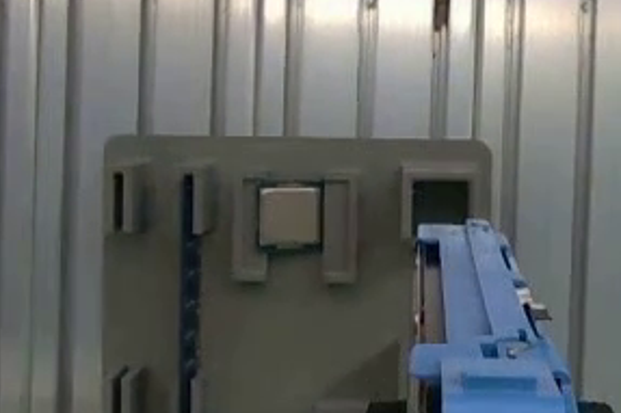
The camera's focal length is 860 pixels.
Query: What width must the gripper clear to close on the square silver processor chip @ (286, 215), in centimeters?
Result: 3.1 cm
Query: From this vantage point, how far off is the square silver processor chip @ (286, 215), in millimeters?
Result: 450 mm
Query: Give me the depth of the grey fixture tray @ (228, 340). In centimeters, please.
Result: 45.9 cm
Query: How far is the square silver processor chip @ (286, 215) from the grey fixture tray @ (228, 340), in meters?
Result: 0.077 m
